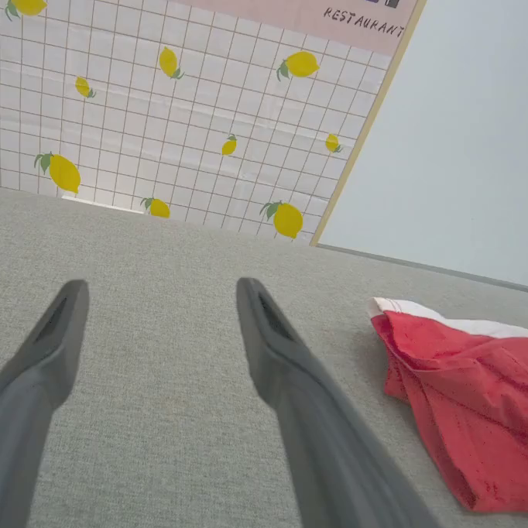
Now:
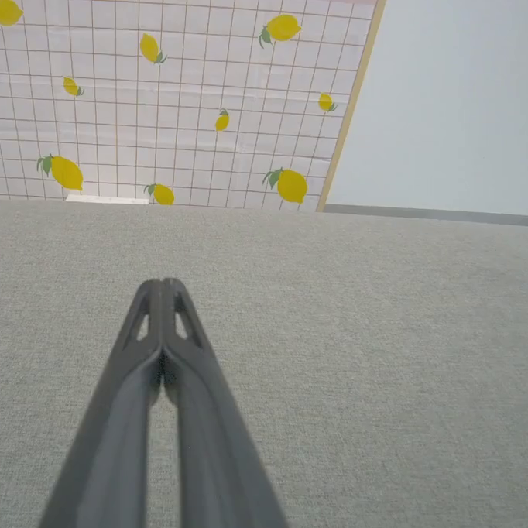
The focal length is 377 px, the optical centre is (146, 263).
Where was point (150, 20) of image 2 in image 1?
[173, 35]
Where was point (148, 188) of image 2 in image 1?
[145, 201]
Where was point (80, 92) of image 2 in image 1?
[91, 94]
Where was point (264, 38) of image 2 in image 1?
[282, 71]
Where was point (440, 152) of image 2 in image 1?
[431, 209]
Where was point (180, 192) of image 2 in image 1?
[177, 210]
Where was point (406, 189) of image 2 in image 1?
[395, 239]
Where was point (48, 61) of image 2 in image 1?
[64, 58]
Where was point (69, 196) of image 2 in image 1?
[64, 197]
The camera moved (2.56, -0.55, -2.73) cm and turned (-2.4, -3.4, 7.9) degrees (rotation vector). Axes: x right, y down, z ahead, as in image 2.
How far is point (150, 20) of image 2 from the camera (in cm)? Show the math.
In image 1: (173, 35)
Lens distortion: small
With the camera's turn undone = (173, 35) rotated by (2.4, 3.4, -7.9) degrees = (163, 9)
Shift in x = 163 - 150 = 13 px
Pixels from centre = 163 - 146 = 17 px
Depth = (focal length * move right - pixels from centre * move ahead) / shift = (377 * 2.56 - 17 * (-2.73)) / 13 = (965.12 - (-46.41)) / 13 = 1011.53 / 13 = 77.8 cm
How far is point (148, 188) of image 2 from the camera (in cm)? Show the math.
In image 1: (145, 201)
Lens distortion: small
With the camera's turn undone = (145, 201) rotated by (2.4, 3.4, -7.9) degrees = (158, 184)
Shift in x = 158 - 148 = 10 px
Pixels from centre = 158 - 146 = 12 px
Depth = (focal length * move right - pixels from centre * move ahead) / shift = (377 * 2.56 - 12 * (-2.73)) / 10 = (965.12 - (-32.76)) / 10 = 997.88 / 10 = 99.8 cm
